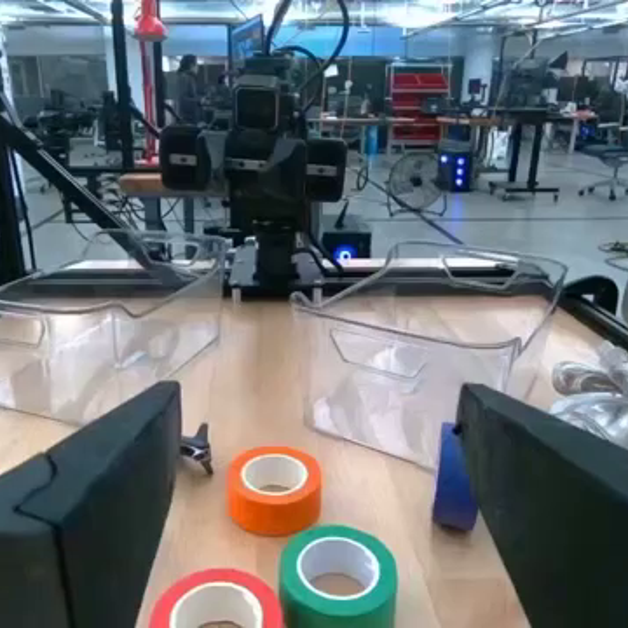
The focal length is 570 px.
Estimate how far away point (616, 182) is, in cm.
527.5
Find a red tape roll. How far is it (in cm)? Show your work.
Location: (217, 593)
Edge pixels: (161, 598), (276, 598)
Span in the image = 276 − 161 = 115 px
Real span ≈ 5.6 cm
Distance = focal length × real span / span in the image = 570 × 5.6 / 115 = 27.8 cm
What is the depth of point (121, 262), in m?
0.84
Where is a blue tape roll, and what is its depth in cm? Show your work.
Location: (454, 499)
Edge pixels: (455, 435), (455, 527)
Span in the image = 527 − 435 = 92 px
Real span ≈ 5.4 cm
Distance = focal length × real span / span in the image = 570 × 5.4 / 92 = 33.5 cm
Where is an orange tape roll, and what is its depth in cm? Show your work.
Location: (276, 471)
Edge pixels: (229, 491), (320, 491)
Span in the image = 320 − 229 = 91 px
Real span ≈ 5.6 cm
Distance = focal length × real span / span in the image = 570 × 5.6 / 91 = 35.1 cm
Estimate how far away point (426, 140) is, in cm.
520.4
